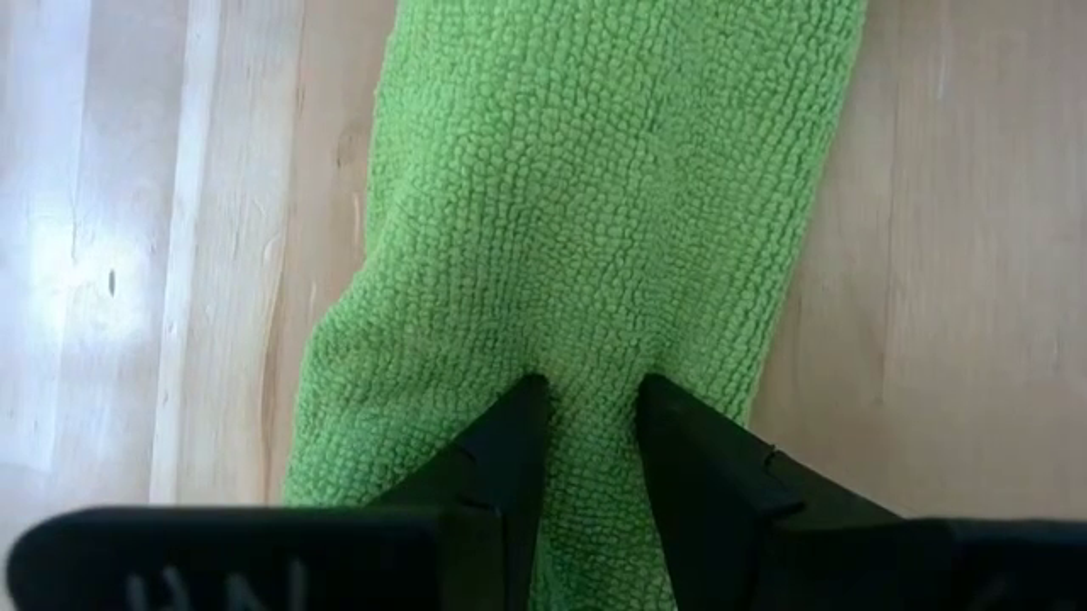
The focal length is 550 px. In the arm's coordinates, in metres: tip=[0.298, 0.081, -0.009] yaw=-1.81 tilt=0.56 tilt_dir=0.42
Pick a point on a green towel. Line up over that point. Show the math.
Green towel: pixel (591, 367)
Where the gripper would land: (599, 407)
Gap right in the image ~ 0.001 m
Gap up in the image ~ 0.008 m
Image right, in the arm's axes = (cos(yaw), sin(yaw)) = (cos(-1.81), sin(-1.81)) = (-0.237, -0.972)
Image up, in the arm's axes = (-sin(yaw), cos(yaw)) = (0.972, -0.237)
Move = gap right * image right + gap up * image up = 0.001 * (-0.237, -0.972) + 0.008 * (0.972, -0.237) = (0.008, -0.003) m
Target = tip + move = (0.298, 0.081) + (0.008, -0.003) = (0.306, 0.078) m
Distance to move = sqrt(0.008**2 + (-0.003)**2) = 0.009 m
Lined up before the move (within 0.02 m)? 0.009 < 0.02, so yes
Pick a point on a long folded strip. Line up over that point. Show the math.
Long folded strip: pixel (593, 170)
Where the gripper would land: (599, 407)
Gap right in the image ~ 0.004 m
Gap up in the image ~ 0.044 m
Image right, in the arm's axes = (cos(yaw), sin(yaw)) = (cos(-1.81), sin(-1.81)) = (-0.237, -0.972)
Image up, in the arm's axes = (-sin(yaw), cos(yaw)) = (0.972, -0.237)
Move = gap right * image right + gap up * image up = 0.004 * (-0.237, -0.972) + 0.044 * (0.972, -0.237) = (0.042, -0.014) m
Target = tip + move = (0.298, 0.081) + (0.042, -0.014) = (0.340, 0.067) m
Distance to move = sqrt(0.042**2 + (-0.014)**2) = 0.044 m
Lined up before the move (within 0.02 m)? 0.044 >= 0.02, so no
